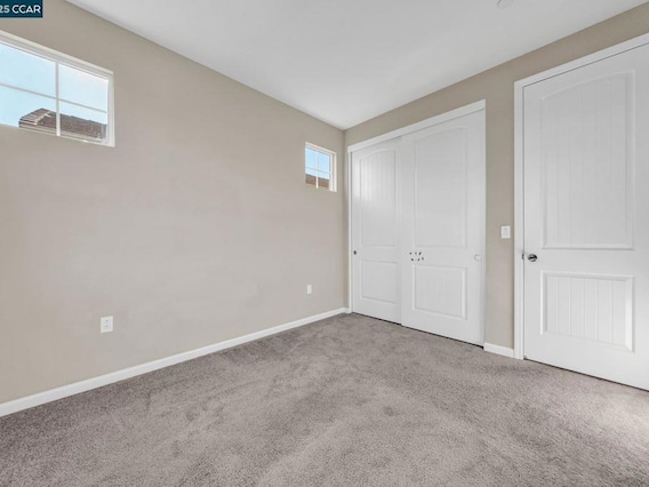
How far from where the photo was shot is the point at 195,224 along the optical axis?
106 inches

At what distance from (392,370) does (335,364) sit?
1.63 ft

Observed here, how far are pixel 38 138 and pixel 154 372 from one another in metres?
1.90

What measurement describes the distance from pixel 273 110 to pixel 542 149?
2.76 metres

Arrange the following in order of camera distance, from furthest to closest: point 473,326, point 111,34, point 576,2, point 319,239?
point 319,239 → point 473,326 → point 111,34 → point 576,2

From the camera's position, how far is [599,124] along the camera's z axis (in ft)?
6.68

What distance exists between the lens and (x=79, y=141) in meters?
2.10

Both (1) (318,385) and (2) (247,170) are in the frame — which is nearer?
(1) (318,385)

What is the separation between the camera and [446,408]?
1.75 m

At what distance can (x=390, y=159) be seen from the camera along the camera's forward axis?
3.62 m

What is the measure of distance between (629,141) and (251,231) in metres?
3.29

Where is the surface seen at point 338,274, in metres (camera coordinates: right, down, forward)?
(0.23, 0.47, 4.13)

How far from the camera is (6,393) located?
6.10 feet

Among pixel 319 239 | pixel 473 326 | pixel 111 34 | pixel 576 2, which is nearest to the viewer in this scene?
pixel 576 2

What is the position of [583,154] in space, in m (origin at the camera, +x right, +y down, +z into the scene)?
(2.07, -0.70, 2.11)

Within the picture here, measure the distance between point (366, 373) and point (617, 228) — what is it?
221 centimetres

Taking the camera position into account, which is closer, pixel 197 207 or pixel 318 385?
pixel 318 385

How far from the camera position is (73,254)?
6.84 ft

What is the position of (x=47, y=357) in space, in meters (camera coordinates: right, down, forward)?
(-1.88, 0.78, 1.99)

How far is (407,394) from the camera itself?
76.0 inches

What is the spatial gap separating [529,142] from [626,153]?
0.64 metres

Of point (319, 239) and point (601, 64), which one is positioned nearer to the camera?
point (601, 64)

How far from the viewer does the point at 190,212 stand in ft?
8.73
